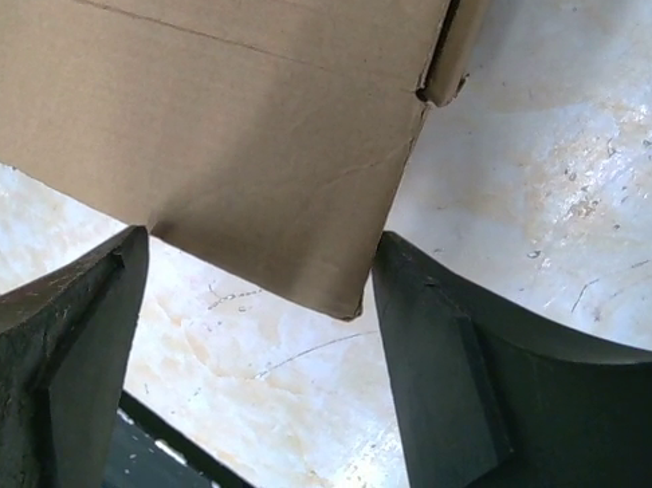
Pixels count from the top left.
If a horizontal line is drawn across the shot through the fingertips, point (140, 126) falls above it.
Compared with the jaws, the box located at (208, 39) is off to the left.
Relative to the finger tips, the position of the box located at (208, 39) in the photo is higher.
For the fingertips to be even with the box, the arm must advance 1.3 inches.
